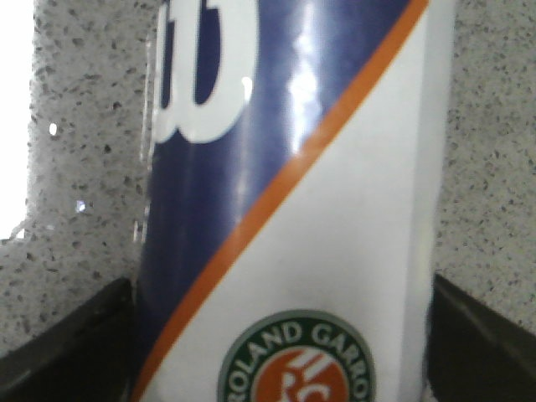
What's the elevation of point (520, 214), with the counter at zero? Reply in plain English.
Point (520, 214) is 0.0 centimeters above the counter.
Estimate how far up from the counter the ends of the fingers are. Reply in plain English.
The tool tip's height over the counter is 2.7 centimeters.
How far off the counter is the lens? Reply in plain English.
The lens's height over the counter is 13.4 centimeters.
